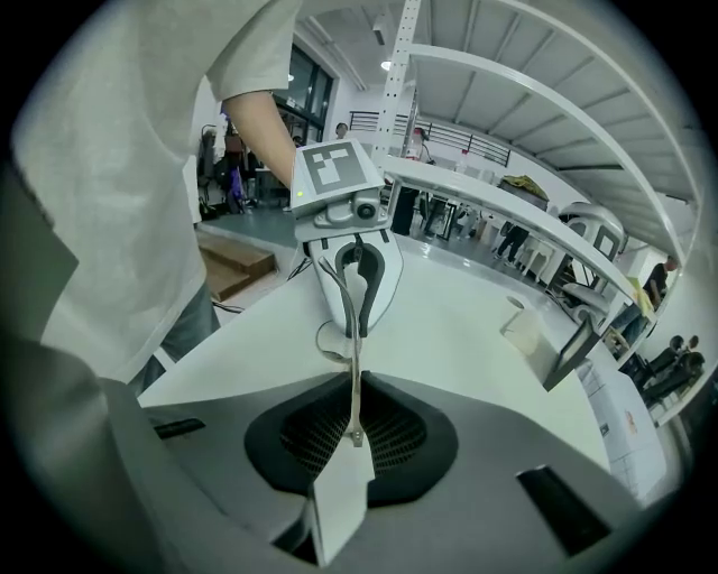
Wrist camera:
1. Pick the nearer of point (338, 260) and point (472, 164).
Point (338, 260) sits closer.
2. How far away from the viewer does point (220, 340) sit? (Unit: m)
About 0.16 meters from the camera.
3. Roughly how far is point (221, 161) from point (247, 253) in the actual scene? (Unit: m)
Just about 2.10 meters.
